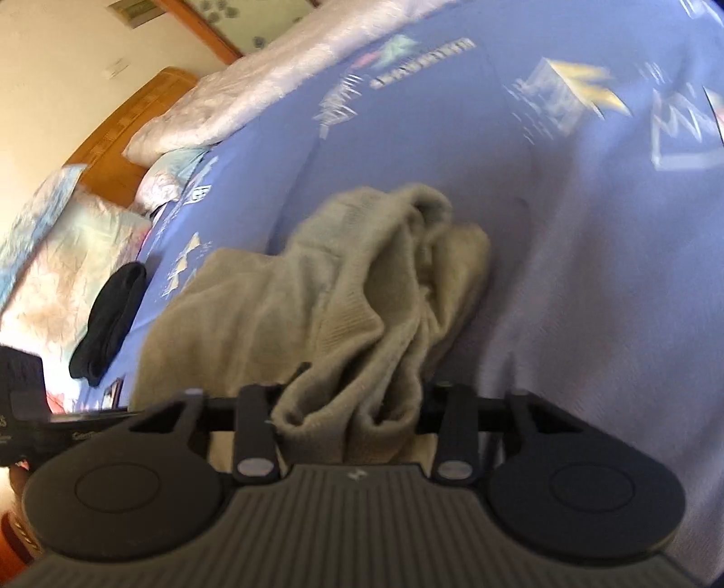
From the camera's point of view, is the spot at pixel [393, 284] more than 4 inches away? (yes/no)
yes
Which is farther out, the spot at pixel [350, 157] or the point at [316, 294]?
the spot at pixel [350, 157]
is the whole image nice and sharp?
no, it's a bit soft and blurry overall.
Depth estimate for the spot at pixel [497, 264], please.
6.8 inches
nearer the camera? the wooden headboard at [126, 131] or the black garment at [108, 316]
the black garment
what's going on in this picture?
a black gripper is holding a crumpled greyish-brown piece of fabric over a bed with a blue patterned sheet.
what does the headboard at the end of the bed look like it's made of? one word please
wood
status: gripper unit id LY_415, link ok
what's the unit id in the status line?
the unit id is LY_415.
